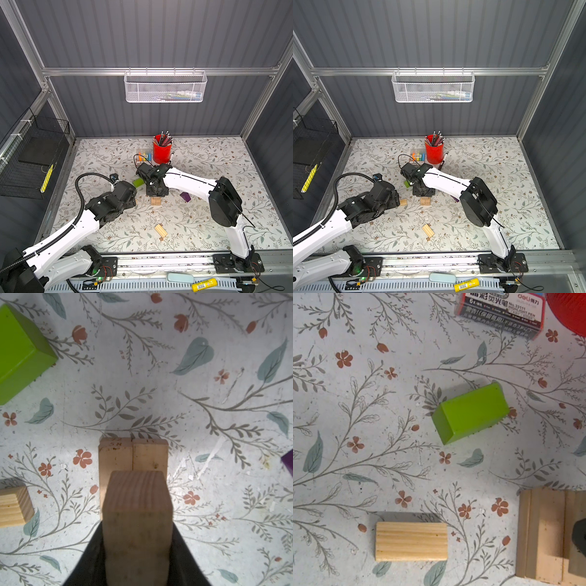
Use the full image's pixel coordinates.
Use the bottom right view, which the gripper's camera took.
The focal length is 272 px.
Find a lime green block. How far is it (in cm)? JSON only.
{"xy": [470, 413], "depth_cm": 23.9}
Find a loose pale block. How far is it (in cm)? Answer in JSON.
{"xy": [411, 541], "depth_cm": 22.1}
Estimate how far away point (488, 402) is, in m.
0.244
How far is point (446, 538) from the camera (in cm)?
22.8
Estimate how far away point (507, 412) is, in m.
0.246
